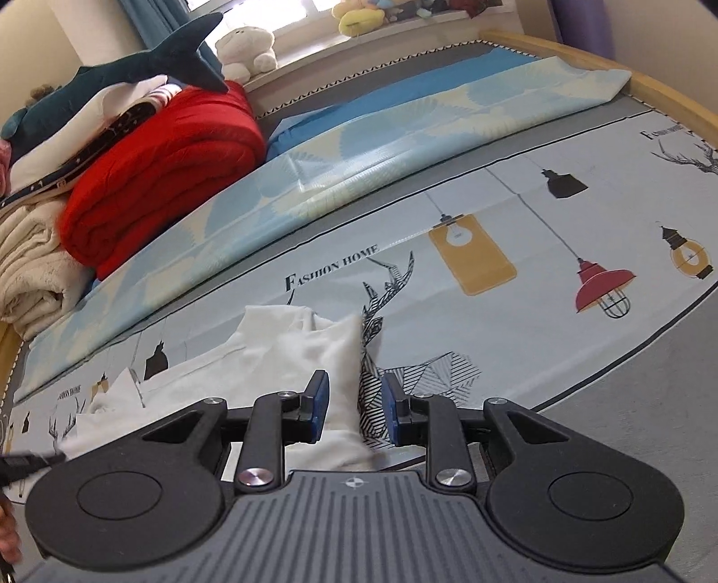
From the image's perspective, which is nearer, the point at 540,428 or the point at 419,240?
the point at 540,428

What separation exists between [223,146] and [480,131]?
1.673 ft

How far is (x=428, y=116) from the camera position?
58.7 centimetres

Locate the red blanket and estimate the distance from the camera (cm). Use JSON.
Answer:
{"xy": [166, 175], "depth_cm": 61.6}

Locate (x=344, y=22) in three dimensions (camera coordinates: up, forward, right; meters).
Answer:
(0.965, 0.851, -0.046)

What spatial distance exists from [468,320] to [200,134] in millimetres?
634

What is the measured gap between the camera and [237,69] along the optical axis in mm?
929

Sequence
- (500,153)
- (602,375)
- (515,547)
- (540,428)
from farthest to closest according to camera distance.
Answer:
(500,153)
(602,375)
(540,428)
(515,547)

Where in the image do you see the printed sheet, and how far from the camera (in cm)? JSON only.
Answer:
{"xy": [516, 215], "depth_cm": 36.3}

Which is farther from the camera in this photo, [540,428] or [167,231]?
[167,231]

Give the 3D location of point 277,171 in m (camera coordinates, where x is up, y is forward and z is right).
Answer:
(0.270, 0.637, -0.165)

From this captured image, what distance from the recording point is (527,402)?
239mm

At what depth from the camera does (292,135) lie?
73.5 cm

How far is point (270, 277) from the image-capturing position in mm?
458

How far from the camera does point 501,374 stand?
263 mm

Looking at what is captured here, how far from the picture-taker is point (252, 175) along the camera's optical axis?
2.187ft

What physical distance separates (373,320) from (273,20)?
205.1 cm

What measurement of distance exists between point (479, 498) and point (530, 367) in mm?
237

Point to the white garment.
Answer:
[269, 359]

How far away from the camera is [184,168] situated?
24.39 inches
